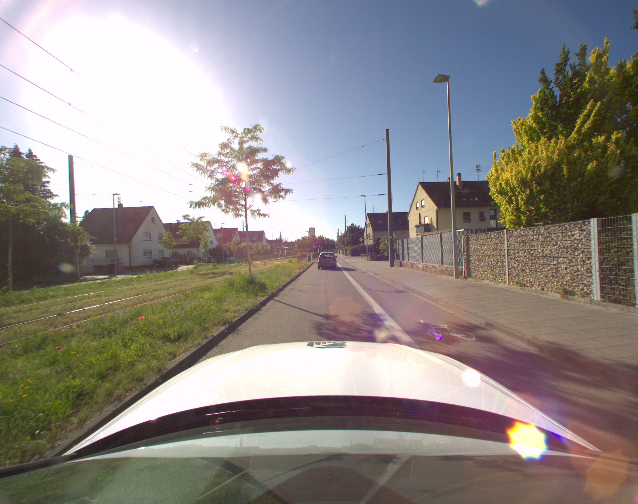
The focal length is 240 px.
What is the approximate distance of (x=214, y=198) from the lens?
872cm

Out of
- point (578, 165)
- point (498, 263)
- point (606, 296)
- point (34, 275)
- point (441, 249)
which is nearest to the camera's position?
point (606, 296)

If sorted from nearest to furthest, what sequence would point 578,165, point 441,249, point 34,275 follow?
point 578,165, point 441,249, point 34,275

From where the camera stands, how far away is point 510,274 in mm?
7692

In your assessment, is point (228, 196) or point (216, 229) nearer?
point (228, 196)

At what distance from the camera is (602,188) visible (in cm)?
652

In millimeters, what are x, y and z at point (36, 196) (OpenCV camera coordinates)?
(-11497, -2151, 9571)

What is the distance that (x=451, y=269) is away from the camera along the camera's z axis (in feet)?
36.8

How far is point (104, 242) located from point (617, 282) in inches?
1863

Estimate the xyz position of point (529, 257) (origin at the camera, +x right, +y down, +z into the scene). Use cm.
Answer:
(598, 20, 693)

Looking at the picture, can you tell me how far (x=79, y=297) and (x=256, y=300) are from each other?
7.43m

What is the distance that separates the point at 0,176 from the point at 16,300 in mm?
4421

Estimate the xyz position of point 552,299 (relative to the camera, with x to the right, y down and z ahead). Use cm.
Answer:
(557, 117, 579)

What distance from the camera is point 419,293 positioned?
27.1ft

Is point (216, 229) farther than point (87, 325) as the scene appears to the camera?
Yes

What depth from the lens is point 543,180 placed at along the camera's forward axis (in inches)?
285

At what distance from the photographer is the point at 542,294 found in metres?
6.33

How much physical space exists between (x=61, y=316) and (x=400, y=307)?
338 inches

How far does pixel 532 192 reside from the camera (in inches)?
293

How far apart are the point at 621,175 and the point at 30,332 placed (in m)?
14.6

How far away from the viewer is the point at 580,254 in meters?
5.56

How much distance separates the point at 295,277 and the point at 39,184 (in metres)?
11.6

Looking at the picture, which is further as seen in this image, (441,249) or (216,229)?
(216,229)
